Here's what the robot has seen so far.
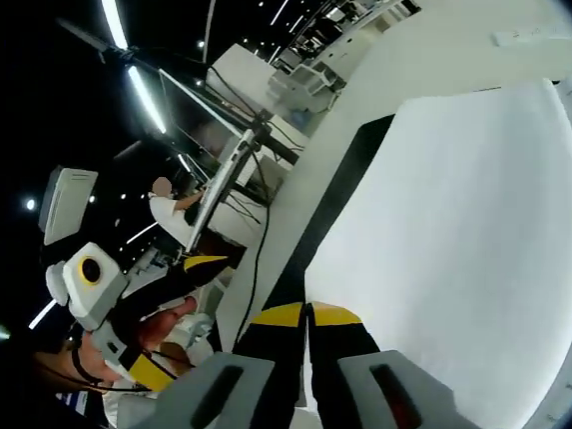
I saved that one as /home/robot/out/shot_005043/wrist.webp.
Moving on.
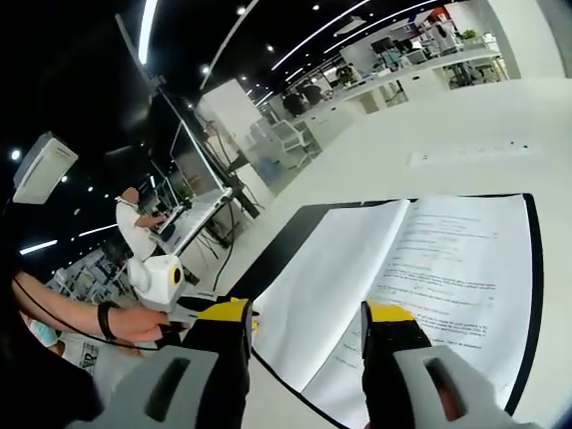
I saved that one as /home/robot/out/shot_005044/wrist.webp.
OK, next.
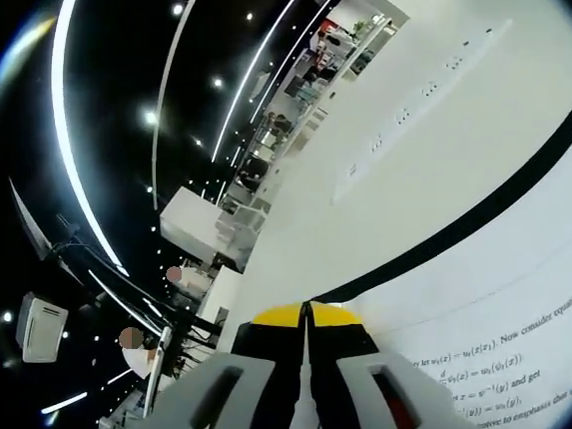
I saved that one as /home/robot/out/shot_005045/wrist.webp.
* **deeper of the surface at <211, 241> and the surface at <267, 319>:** The surface at <211, 241>
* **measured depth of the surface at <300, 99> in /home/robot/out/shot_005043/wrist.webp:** 3189 mm
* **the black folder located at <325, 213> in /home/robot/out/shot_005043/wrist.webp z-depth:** 258 mm
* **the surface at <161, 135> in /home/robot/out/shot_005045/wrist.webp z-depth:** 2954 mm
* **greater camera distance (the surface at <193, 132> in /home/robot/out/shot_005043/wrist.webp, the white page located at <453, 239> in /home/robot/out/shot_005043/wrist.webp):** The surface at <193, 132> in /home/robot/out/shot_005043/wrist.webp
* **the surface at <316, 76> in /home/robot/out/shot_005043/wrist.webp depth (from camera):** 2475 mm
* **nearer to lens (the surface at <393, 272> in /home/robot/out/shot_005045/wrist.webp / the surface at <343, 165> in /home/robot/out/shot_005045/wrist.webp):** The surface at <393, 272> in /home/robot/out/shot_005045/wrist.webp
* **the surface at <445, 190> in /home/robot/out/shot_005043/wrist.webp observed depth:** 123 mm
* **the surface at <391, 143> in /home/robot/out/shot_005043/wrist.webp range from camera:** 210 mm
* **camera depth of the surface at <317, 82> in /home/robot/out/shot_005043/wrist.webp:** 2570 mm
